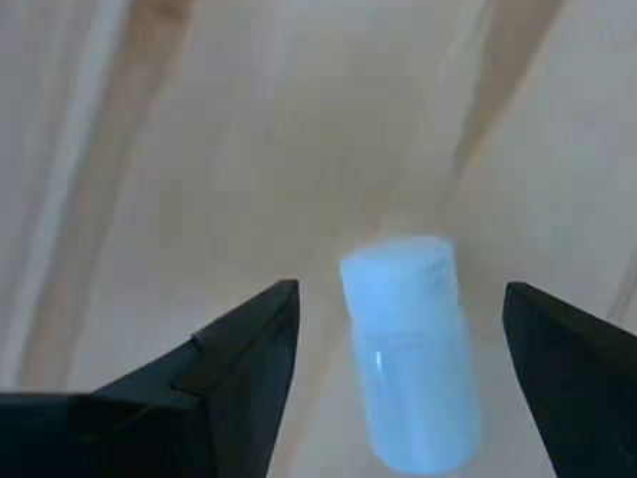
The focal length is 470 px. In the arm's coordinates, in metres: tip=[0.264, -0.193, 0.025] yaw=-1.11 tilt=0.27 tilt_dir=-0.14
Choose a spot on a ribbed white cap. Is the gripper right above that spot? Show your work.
Ribbed white cap: at (399, 277)
Going straight down, the gripper lands at: (391, 279)
Offset right in the image ≈ 0.002 m
Offset up in the image ≈ 0.000 m
Image right, in the arm's axes = (cos(yaw), sin(yaw)) = (cos(-1.11), sin(-1.11)) = (0.445, -0.896)
Image up, in the arm's axes = (-sin(yaw), cos(yaw)) = (0.896, 0.445)
Move = offset right × image right + offset up × image up = 0.002 × (0.445, -0.896) + 0.000 × (0.896, 0.445) = (0.001, -0.002) m
Target = tip + move = (0.264, -0.193) + (0.001, -0.002) = (0.265, -0.195) m
Length of the move = √(0.001² + (-0.002)²) = 0.002 m
Lined up (within 0.02 m)? 0.002 < 0.02, so yes
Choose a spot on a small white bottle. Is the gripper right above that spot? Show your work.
Small white bottle: at (412, 342)
Going straight down, the gripper lands at: (391, 279)
Offset right in the image ≈ 0.006 m
Offset up in the image ≈ -0.020 m
Image right, in the arm's axes = (cos(yaw), sin(yaw)) = (cos(-1.11), sin(-1.11)) = (0.445, -0.896)
Image up, in the arm's axes = (-sin(yaw), cos(yaw)) = (0.896, 0.445)
Move = offset right × image right + offset up × image up = 0.006 × (0.445, -0.896) + (-0.020) × (0.896, 0.445) = (-0.015, -0.014) m
Target = tip + move = (0.264, -0.193) + (-0.015, -0.014) = (0.249, -0.207) m
Length of the move = √((-0.015)² + (-0.014)²) = 0.021 m
Lined up (within 0.02 m)? 0.021 ≥ 0.02, so no
